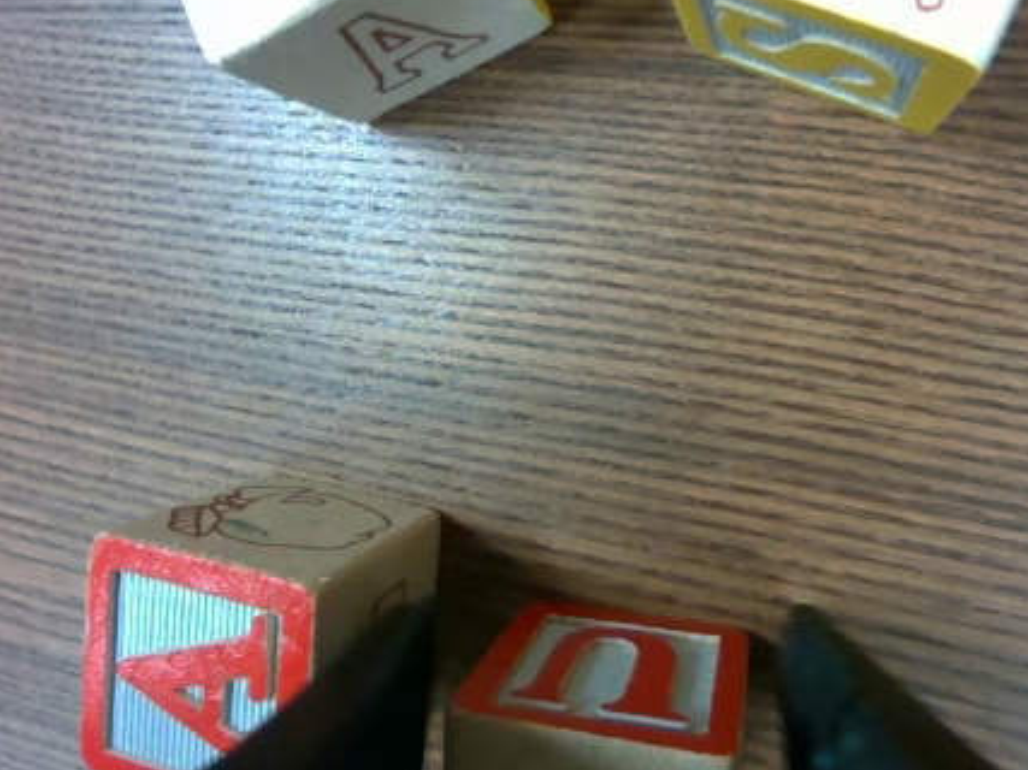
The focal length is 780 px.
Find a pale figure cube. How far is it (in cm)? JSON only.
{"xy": [343, 10], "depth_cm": 7.8}
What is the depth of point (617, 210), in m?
0.100
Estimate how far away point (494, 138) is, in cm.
10.3
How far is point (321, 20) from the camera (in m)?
0.078
